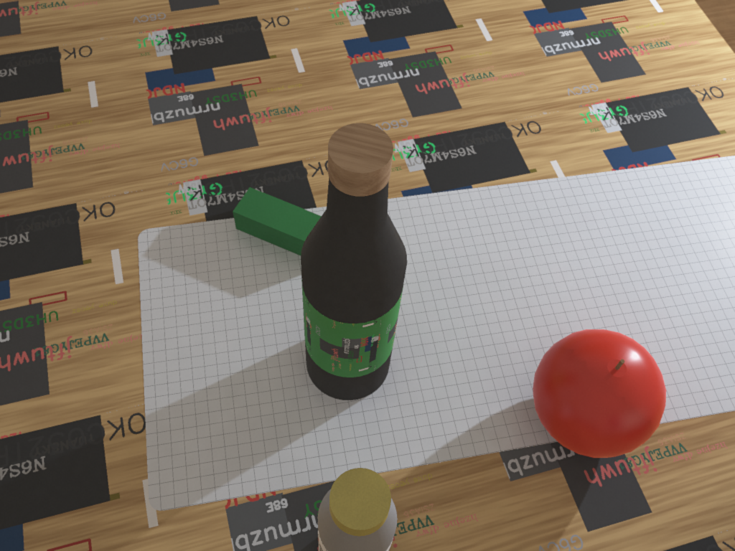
Q1. Is the bottle seen at (357, 514) nearer to the point the photo was taken from than the block seen at (274, 220)?
A1. Yes

Q2. depth from camera for the spot at (381, 301)
A2. 417 mm

Q3. depth from camera for the spot at (569, 446)
A3. 485 mm

Q4. What's the depth to the spot at (702, 329)?
A4. 571 mm

Q5. the depth at the spot at (49, 90)?
A5. 666 mm

Q6. How far from the block seen at (274, 220) is the spot at (702, 329)?
A6. 334 mm

Q7. How far is the spot at (165, 219) from me, looking through this camera?
A7. 601 mm

Q8. Find the distance between the bottle seen at (357, 514) and the spot at (299, 237).
A8. 255 mm

